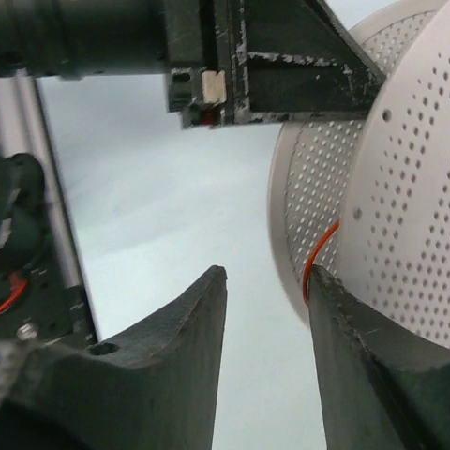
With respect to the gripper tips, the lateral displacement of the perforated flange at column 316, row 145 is 2 cm to the right.
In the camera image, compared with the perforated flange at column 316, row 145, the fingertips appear lower.
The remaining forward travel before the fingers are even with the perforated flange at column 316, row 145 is 6 cm.
